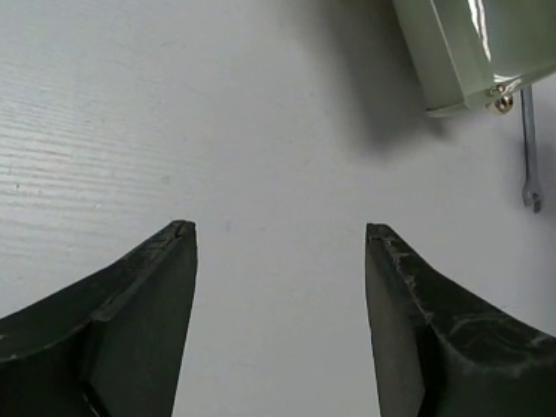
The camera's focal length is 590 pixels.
Input: So how far is the spot at 38,107 from the spot at 181,125, in cm? Format: JSON
Output: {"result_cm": 8.2}
Input: Tell me how far into the scene the spot at 32,368 sits, measured from the camera. Measure in cm. Format: JSON
Output: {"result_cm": 6.4}
Input: How far does the camera sit from the spot at 11,337, in cm? Format: JSON
Output: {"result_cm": 7.8}
Input: At what distance from the camera does the spot at 181,125 appear, in cm? Format: JSON
Output: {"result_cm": 35.0}
Input: How far is the spot at 155,295 from where the picture was taken, in cm? Format: JSON
Output: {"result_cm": 11.2}
Input: the depth at the spot at 24,280, in cm? Format: JSON
Output: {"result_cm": 28.9}
Input: Estimate the camera's range to the spot at 112,43. Measure in cm. Format: JSON
Output: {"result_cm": 33.0}
